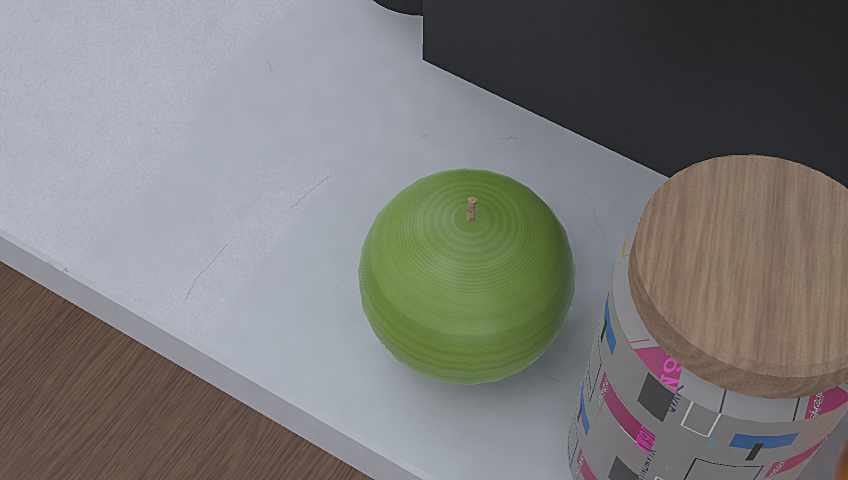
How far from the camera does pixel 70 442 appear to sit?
1.333 metres

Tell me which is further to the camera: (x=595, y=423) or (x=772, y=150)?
(x=772, y=150)

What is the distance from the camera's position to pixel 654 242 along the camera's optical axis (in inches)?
10.47

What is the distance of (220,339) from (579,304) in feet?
0.428

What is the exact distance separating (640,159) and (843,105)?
0.093 metres

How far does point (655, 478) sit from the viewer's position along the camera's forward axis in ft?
0.999

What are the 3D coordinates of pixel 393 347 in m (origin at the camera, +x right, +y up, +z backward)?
(-0.010, -0.035, -0.356)

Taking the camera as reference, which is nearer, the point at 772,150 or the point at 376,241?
the point at 376,241

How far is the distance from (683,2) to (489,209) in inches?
3.88

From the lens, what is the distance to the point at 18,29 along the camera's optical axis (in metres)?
0.479

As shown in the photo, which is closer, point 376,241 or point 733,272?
point 733,272

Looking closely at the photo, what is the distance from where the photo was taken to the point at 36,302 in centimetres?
144.2

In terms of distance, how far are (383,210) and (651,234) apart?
11.8cm

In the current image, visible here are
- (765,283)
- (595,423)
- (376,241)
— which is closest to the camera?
(765,283)

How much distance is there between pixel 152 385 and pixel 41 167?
38.61 inches

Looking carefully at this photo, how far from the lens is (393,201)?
14.21 inches

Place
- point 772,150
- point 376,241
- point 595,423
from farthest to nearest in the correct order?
point 772,150, point 376,241, point 595,423

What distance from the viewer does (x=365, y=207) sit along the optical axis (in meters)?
0.427

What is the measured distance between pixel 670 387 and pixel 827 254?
0.049 meters

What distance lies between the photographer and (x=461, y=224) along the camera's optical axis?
0.342 metres

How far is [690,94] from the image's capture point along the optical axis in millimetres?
397

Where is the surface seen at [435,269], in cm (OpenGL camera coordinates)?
(0.4, -0.9, -33.7)

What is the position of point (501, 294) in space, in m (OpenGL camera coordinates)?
(0.024, -0.017, -0.337)
